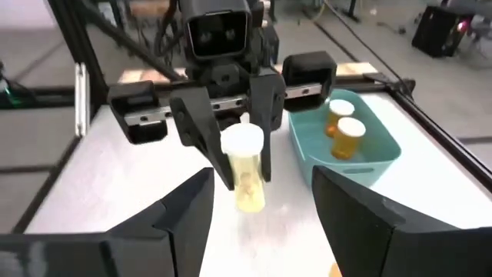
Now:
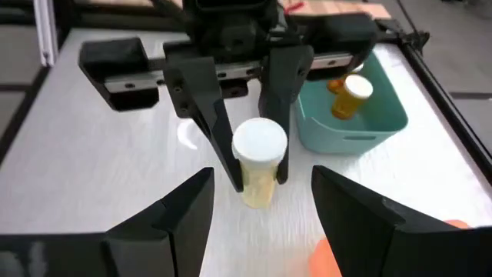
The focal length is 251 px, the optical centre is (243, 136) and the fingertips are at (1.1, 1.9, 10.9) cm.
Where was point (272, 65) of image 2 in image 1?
[252, 91]
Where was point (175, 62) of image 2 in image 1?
[178, 92]
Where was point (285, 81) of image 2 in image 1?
[264, 102]
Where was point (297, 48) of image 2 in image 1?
[270, 77]
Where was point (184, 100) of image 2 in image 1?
[187, 127]
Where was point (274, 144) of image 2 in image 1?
[254, 140]
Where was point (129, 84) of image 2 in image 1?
[143, 117]
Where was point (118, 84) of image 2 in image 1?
[135, 117]
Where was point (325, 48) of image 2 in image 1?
[298, 81]
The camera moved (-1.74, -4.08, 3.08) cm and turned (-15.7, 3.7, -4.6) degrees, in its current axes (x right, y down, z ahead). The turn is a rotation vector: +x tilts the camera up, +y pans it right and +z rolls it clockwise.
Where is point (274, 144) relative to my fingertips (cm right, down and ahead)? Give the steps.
In image 1: (254, 140)
Lens distortion: small
Corrected for the turn = (254, 140) rotated by (15.7, -3.7, 4.6) degrees = (240, 70)
Parallax in y = 70 − 144 = -74 px
Pixels from centre = 70 − 136 = -66 px
Depth = (focal length × move down − pixels from centre × move ahead) ÷ parallax = (251 × (-4.08) − (-66) × 3.08) ÷ (-74) = (-1024.08 − (-203.28)) ÷ (-74) = -820.8 ÷ (-74) = 11.1 cm
Right of the camera = (x − centre x) × depth ÷ focal length = (274 − 243) × 11.1 ÷ 251 = 1.4 cm
Down from the camera = (y − centre y) × depth ÷ focal length = (144 − 136) × 11.1 ÷ 251 = 0.4 cm
Offset = (right, down, depth) − fingertips = (1.4, 0.4, 11.1) − (1.1, 1.9, 10.9) = (0.3, -1.5, 0.2) cm
Between the fingers? maybe
